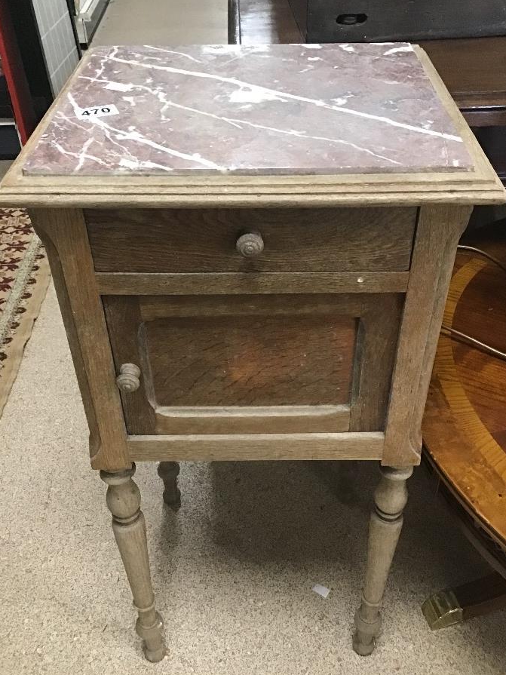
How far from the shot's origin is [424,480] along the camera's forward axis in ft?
3.84

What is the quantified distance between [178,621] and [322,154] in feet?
2.51

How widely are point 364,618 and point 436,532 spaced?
0.25 metres

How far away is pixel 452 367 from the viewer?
88 centimetres

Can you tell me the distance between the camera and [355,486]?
3.79ft

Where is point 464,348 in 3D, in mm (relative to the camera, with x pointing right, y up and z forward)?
(304, -16, 911)

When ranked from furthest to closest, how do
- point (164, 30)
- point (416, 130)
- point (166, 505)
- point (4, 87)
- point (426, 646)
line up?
point (164, 30)
point (4, 87)
point (166, 505)
point (426, 646)
point (416, 130)

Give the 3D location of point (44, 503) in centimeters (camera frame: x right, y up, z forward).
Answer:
(-37, -30, 115)

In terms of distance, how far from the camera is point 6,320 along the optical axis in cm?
155

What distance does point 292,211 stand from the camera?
53 centimetres

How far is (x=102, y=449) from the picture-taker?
0.69 meters

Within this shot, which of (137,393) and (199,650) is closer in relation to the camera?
(137,393)

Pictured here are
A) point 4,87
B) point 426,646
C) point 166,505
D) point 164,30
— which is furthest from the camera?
point 164,30

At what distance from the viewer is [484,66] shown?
0.82 meters

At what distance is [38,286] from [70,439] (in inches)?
21.5

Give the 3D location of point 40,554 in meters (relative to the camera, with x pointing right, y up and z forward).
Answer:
(-0.36, -0.36, 1.07)

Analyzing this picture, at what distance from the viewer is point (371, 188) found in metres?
0.50

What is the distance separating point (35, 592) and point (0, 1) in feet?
5.17

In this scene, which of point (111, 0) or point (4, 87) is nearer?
point (4, 87)

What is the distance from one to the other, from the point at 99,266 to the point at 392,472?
404 millimetres

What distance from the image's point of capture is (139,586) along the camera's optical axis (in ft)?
2.75

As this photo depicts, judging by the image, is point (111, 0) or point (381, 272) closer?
point (381, 272)

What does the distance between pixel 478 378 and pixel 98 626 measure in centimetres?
67
